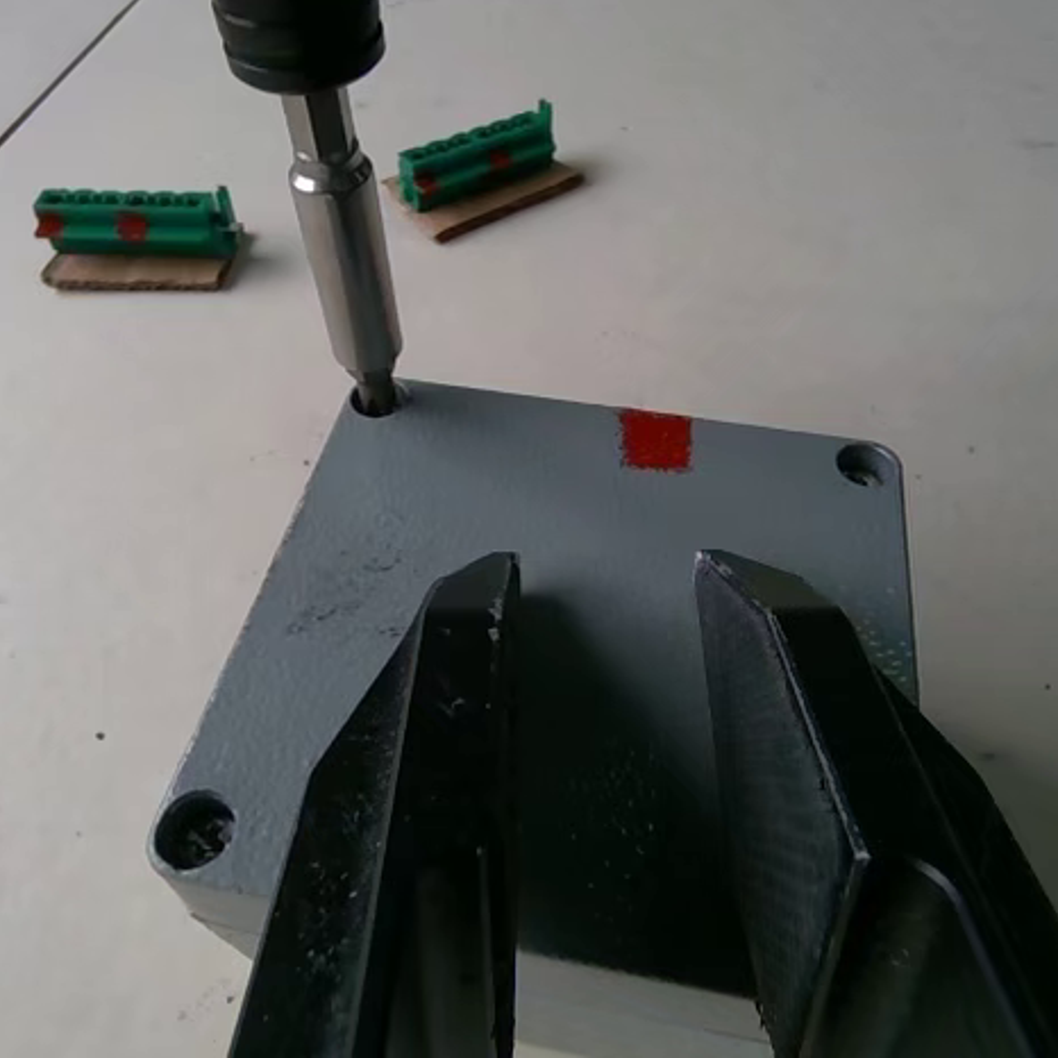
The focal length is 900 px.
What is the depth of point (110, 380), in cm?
20.6
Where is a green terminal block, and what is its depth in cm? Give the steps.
Location: (468, 162)
Edges: (469, 132), (489, 187)
Apparent size = √((489 - 469)² + (187 - 132)²) = 59 px
Physical size ≈ 1.5 cm
Distance = focal length × physical size / apparent size = 900 × 1.5 / 59 = 22.9 cm
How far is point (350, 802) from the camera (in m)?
0.06
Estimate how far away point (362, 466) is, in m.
0.12
